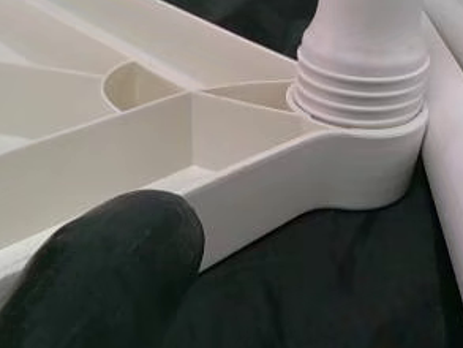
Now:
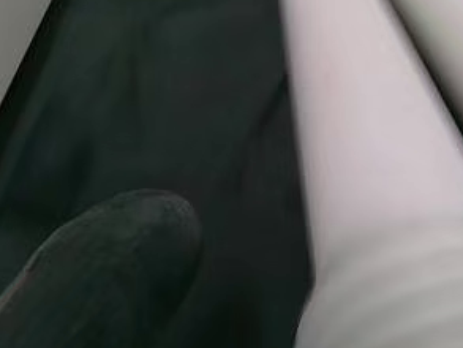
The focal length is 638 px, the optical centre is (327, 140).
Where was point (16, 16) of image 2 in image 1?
hidden
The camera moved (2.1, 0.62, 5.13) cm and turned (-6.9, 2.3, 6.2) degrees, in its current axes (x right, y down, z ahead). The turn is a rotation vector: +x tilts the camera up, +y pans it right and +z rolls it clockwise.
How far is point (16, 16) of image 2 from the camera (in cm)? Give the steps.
In image 1: hidden, so can't triangulate
Estimated depth ≈ 21.5 cm
